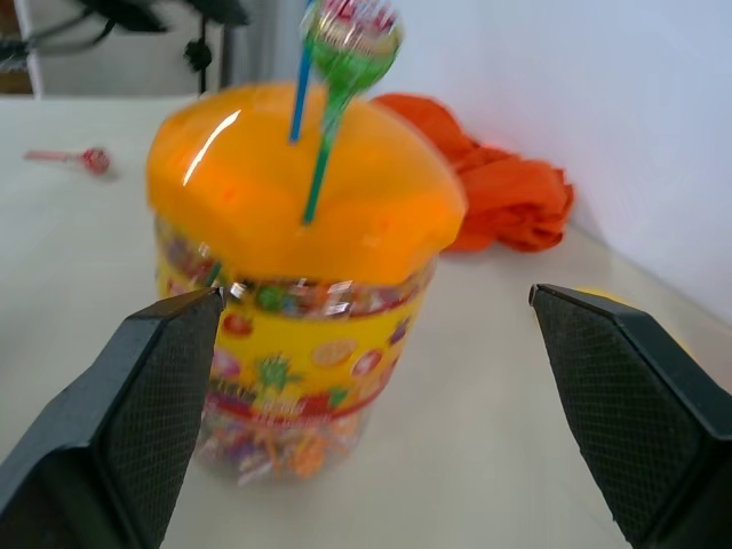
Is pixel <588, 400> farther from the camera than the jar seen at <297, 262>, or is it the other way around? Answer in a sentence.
Of pixel <588, 400> and the jar seen at <297, 262>, the one with the larger depth is the jar seen at <297, 262>.

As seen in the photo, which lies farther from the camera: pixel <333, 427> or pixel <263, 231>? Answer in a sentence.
Checking pixel <333, 427> against pixel <263, 231>, the farther from the camera turns out to be pixel <333, 427>.

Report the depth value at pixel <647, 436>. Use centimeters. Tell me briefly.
The camera is separated from pixel <647, 436> by 6.5 cm.

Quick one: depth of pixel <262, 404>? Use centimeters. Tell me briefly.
The camera depth at pixel <262, 404> is 20.4 cm.

